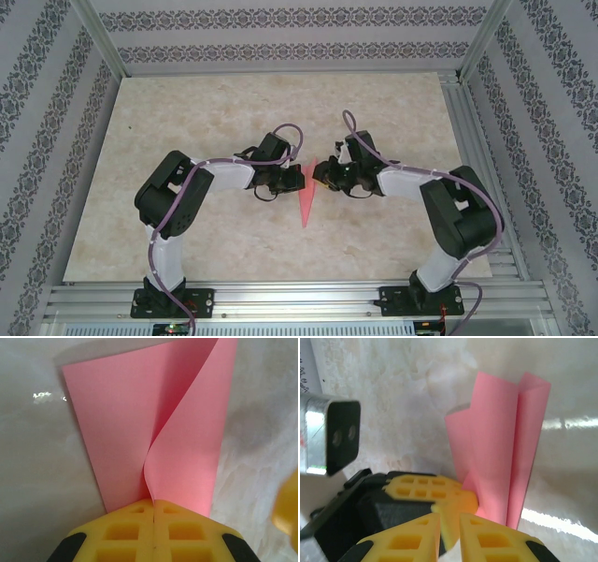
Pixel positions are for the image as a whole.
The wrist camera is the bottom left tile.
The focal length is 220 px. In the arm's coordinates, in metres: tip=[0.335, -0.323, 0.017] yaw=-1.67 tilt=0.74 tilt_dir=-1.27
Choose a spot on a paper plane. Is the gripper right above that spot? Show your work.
Paper plane: pixel (139, 422)
Going straight down, the gripper lands at: (152, 509)
Offset right in the image ≈ -0.008 m
Offset up in the image ≈ 0.038 m
Image right, in the arm's axes = (cos(yaw), sin(yaw)) = (cos(-1.67), sin(-1.67)) = (-0.099, -0.995)
Image up, in the arm's axes = (-sin(yaw), cos(yaw)) = (0.995, -0.099)
Move = offset right × image right + offset up × image up = -0.008 × (-0.099, -0.995) + 0.038 × (0.995, -0.099) = (0.039, 0.004) m
Goal = tip + move = (0.335, -0.323) + (0.039, 0.004) = (0.374, -0.319) m
Length of the move = √(0.039² + 0.004²) = 0.039 m
Lined up (within 0.02 m)? 0.039 ≥ 0.02, so no
